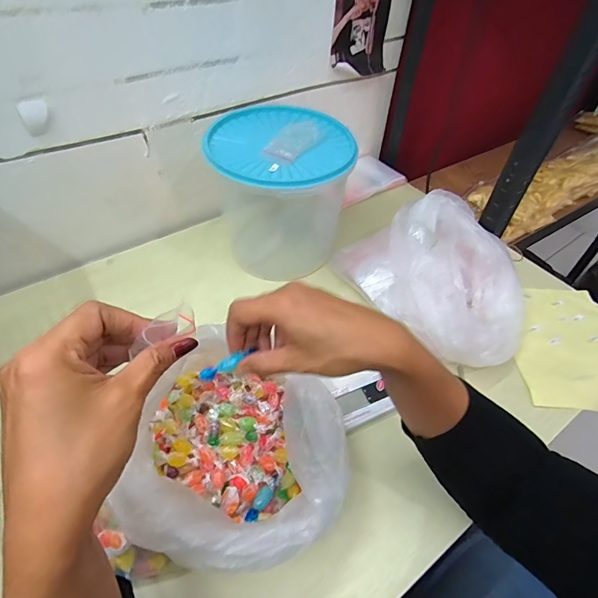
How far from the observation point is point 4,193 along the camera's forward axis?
0.501 metres

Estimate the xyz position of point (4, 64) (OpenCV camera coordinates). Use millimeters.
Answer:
(-324, -258, 420)

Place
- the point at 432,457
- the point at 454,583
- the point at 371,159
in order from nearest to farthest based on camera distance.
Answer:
the point at 432,457, the point at 454,583, the point at 371,159

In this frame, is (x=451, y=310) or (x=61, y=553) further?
(x=451, y=310)

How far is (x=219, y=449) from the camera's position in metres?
0.403

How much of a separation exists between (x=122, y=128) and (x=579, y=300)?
727mm

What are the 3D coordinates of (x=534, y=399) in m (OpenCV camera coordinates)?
(0.301, 0.128, 0.487)

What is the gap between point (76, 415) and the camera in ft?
0.624

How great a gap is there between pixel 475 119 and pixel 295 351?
1.956 feet

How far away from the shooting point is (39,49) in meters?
0.430

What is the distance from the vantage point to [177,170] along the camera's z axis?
0.616m

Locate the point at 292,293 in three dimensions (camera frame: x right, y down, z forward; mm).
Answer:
(-5, -4, 290)

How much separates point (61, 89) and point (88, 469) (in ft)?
1.569

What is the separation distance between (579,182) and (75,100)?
0.914 metres

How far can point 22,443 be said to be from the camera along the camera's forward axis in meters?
0.178

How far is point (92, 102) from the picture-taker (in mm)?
495

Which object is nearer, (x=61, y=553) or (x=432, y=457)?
(x=61, y=553)

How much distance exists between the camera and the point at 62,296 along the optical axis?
1.895 ft

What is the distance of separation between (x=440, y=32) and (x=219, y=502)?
2.459 feet

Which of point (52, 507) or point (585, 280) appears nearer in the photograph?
point (52, 507)

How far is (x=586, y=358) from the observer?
531 millimetres

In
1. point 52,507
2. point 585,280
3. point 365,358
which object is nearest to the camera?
point 52,507

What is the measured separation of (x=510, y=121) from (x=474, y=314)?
1.090 ft
